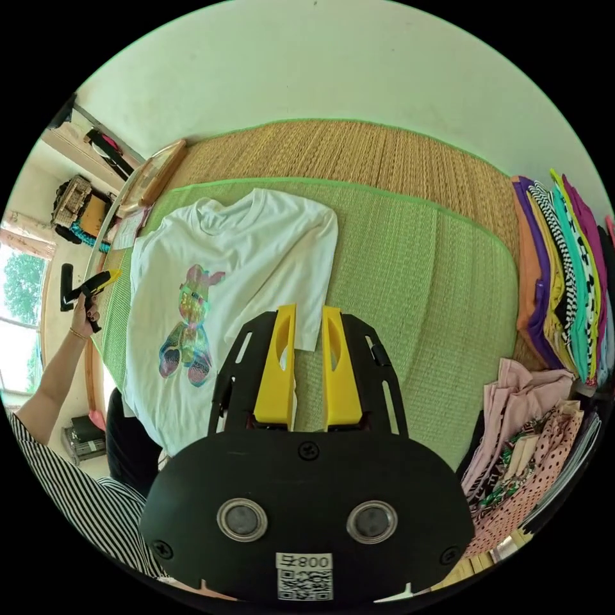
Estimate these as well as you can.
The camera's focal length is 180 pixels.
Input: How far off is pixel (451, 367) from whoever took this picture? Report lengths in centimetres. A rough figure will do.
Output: Roughly 21cm.
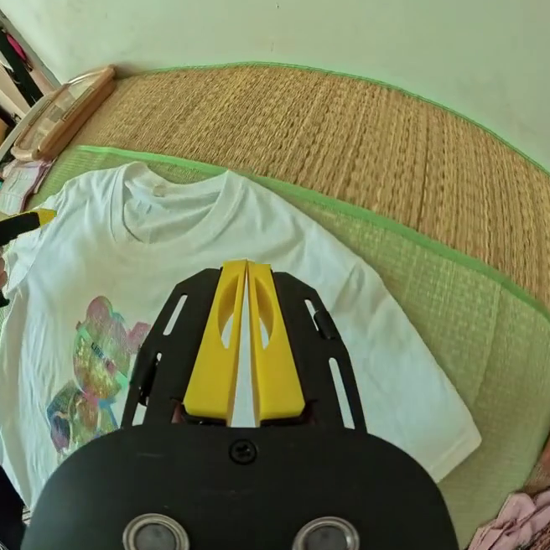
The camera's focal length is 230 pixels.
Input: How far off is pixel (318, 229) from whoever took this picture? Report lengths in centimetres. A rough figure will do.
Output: Roughly 24cm.
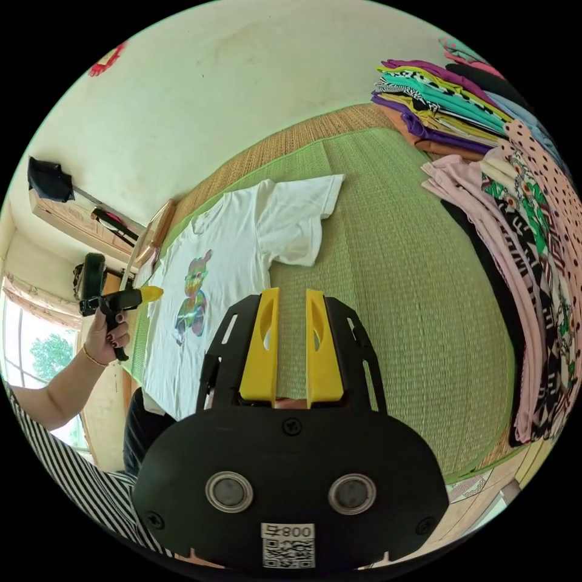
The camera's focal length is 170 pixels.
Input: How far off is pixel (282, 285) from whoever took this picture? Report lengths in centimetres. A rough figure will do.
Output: Roughly 27cm.
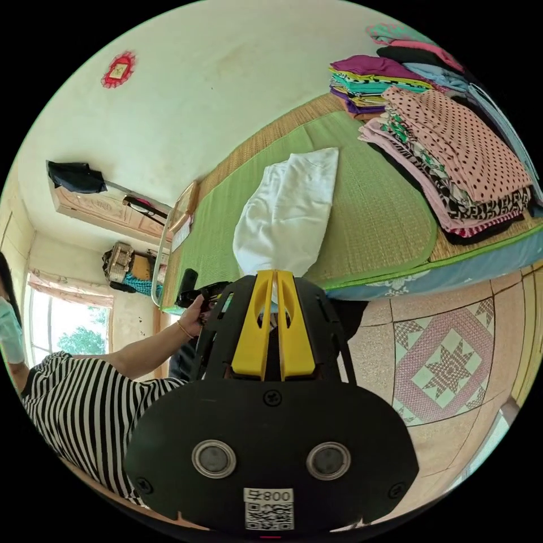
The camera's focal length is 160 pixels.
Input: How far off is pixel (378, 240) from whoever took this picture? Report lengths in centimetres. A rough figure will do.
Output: Roughly 28cm.
